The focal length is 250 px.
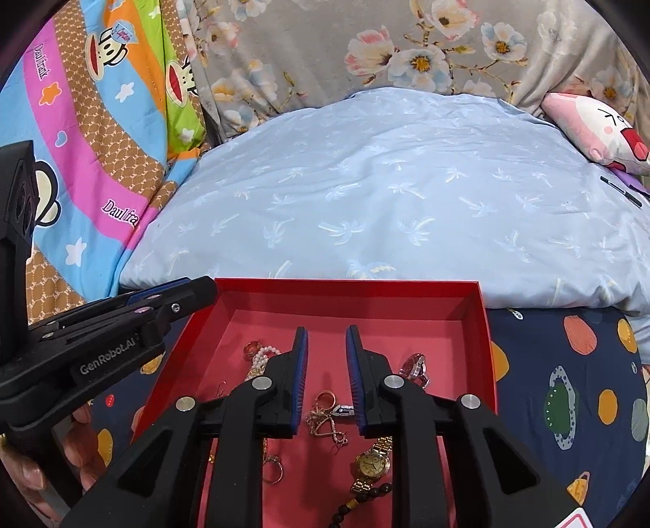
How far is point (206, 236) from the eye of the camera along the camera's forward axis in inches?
12.78

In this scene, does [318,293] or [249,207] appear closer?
[318,293]

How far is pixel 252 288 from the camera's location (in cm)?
22.8

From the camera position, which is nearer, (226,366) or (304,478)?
(304,478)

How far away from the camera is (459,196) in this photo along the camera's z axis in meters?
0.272

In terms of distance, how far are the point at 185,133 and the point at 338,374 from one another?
2.806 feet

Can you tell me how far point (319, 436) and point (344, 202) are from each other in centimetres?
25.6

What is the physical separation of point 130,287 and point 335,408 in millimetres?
371

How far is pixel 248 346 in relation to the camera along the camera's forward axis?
22.3 cm

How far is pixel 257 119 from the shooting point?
869 mm

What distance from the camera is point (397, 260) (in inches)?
8.61

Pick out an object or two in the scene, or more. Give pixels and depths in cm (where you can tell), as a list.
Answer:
- colourful monkey-print blanket [81, 142]
- dotted cloth [569, 386]
- pearl strand [261, 358]
- gold watch [370, 467]: 12.3 cm
- gold chain [325, 423]
- dark bead string [343, 509]

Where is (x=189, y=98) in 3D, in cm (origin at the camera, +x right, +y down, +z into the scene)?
(-46.6, -59.7, 61.1)

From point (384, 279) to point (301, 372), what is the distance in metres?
0.135

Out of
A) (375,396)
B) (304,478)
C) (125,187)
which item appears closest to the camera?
(375,396)

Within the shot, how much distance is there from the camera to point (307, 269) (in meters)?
0.234

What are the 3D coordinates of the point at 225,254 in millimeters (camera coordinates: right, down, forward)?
(-120, -23, 282)

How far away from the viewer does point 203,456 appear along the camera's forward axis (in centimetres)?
5.4
